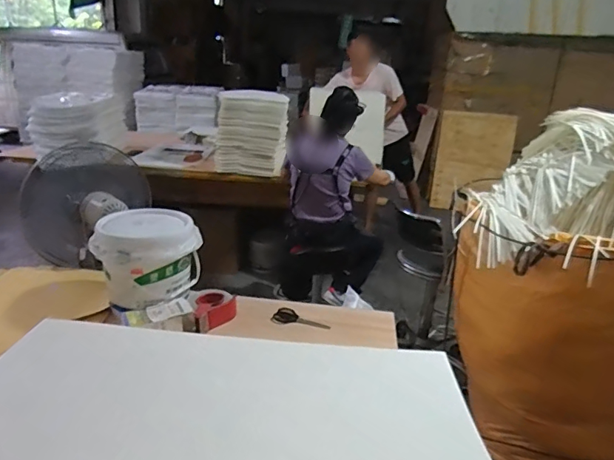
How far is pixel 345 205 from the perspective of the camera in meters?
2.328

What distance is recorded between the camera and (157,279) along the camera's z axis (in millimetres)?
1215

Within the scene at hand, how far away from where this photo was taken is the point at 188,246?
125.5 cm

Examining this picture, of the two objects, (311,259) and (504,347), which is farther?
(311,259)

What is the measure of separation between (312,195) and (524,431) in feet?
4.434

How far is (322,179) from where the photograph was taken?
222.6 cm

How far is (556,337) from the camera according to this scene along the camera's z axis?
158.3cm

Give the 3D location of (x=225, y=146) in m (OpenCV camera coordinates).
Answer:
(-0.462, -0.470, 2.623)

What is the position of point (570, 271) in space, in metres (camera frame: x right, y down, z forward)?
(0.771, 0.120, 1.357)

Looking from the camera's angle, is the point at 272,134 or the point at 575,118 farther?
the point at 272,134

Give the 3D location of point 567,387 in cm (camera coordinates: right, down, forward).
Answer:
(91.1, 55.4, 162.7)

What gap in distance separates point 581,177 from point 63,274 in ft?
5.405

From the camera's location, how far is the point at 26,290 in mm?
1334

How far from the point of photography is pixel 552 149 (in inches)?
66.49

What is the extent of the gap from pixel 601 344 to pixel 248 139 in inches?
75.12

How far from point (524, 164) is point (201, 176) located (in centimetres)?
173.9

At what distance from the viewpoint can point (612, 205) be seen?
1.407 metres

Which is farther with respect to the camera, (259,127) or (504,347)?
(259,127)

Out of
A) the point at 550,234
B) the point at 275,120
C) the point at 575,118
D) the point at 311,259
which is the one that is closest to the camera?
the point at 550,234

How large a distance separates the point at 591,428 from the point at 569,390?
0.521 feet

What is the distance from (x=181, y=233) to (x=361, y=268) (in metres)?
1.343

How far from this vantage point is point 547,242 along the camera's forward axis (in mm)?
1409

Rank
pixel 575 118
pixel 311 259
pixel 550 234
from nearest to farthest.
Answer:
pixel 550 234 < pixel 575 118 < pixel 311 259
